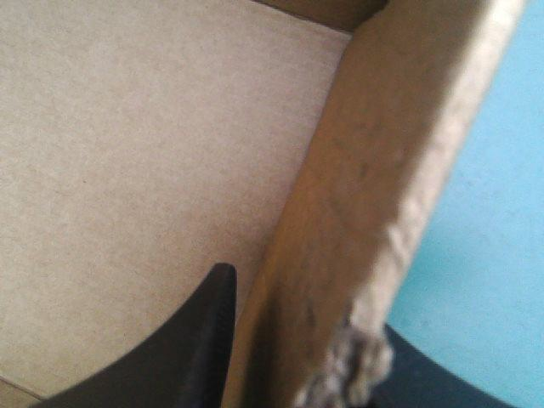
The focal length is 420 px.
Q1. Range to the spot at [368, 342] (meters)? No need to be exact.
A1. Around 0.07 meters

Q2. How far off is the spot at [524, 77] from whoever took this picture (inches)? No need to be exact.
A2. Around 5 inches

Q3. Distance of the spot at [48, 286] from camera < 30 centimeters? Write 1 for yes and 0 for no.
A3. 1

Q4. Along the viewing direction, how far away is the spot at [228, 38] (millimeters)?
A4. Around 145 millimeters

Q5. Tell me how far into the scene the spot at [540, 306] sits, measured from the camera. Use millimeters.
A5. Around 145 millimeters

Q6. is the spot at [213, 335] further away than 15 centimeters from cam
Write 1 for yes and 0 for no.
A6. 0

